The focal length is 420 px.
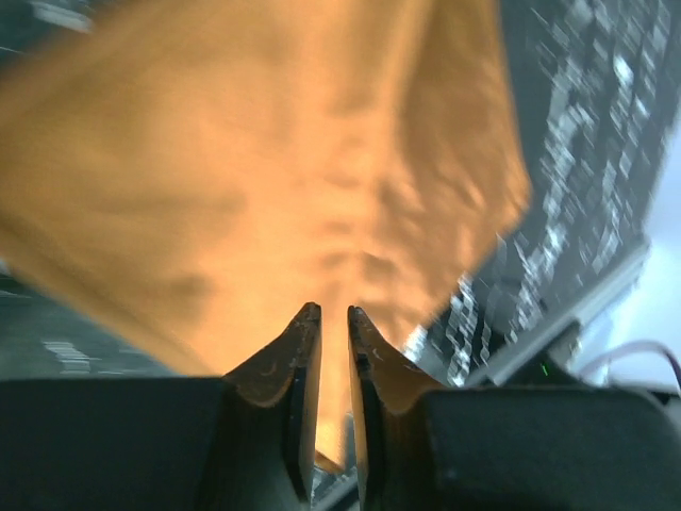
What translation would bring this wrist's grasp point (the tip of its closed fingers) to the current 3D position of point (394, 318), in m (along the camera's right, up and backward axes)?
(0.036, -0.020, -0.125)

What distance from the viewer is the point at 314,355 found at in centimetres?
10.8

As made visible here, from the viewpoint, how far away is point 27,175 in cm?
12.8

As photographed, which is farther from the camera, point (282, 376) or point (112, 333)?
point (112, 333)

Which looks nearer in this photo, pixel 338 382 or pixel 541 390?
pixel 541 390

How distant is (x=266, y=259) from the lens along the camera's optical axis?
0.636ft

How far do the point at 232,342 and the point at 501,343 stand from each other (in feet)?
0.983

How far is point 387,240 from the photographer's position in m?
0.241

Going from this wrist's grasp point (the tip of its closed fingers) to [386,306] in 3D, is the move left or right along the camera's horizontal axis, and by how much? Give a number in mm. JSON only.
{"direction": "right", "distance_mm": 30}

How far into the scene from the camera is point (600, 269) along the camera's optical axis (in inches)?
20.28

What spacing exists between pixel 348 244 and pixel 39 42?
14.8 cm

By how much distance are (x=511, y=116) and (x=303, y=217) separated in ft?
0.551

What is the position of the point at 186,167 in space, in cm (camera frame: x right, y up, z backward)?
(-5.9, 3.5, -15.7)

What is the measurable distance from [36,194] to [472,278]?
28.1 cm

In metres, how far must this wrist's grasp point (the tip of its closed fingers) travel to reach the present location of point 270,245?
0.059

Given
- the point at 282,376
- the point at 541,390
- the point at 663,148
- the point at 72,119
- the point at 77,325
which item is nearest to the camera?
the point at 541,390

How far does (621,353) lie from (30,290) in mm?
834

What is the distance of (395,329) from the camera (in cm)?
27.9

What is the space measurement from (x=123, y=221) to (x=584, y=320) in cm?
56.7

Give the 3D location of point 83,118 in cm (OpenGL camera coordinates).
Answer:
(-8.3, 4.5, -13.1)

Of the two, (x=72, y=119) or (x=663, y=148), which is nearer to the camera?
(x=72, y=119)

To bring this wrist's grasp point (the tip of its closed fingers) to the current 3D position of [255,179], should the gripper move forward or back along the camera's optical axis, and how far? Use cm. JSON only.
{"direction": "forward", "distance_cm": 2.7}

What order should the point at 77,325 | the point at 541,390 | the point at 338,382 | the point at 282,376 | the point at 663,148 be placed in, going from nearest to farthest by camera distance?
the point at 541,390, the point at 282,376, the point at 77,325, the point at 338,382, the point at 663,148

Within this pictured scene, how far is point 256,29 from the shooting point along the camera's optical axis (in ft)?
0.504

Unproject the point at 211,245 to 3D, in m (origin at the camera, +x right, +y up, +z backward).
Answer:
(-0.055, 0.006, -0.175)

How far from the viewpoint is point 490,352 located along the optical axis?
15.73 inches

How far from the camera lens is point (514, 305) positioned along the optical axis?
1.292 feet
